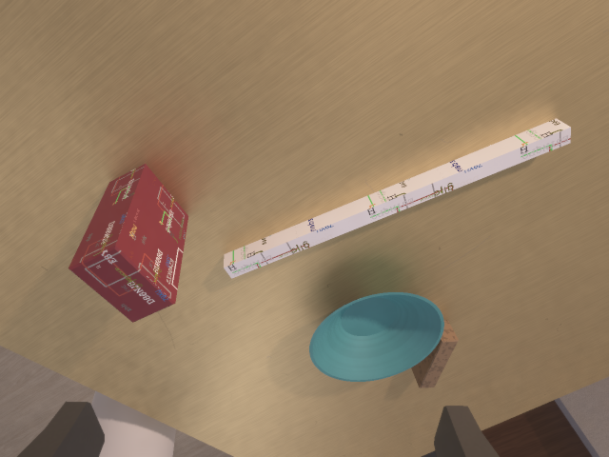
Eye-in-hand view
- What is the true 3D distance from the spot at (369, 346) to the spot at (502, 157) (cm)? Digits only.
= 17.6
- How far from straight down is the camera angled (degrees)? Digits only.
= 38
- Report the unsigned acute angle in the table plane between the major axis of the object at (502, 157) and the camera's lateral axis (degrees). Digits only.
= 22
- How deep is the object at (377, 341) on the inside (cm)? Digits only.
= 2.3
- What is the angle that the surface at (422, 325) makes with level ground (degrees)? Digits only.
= 41
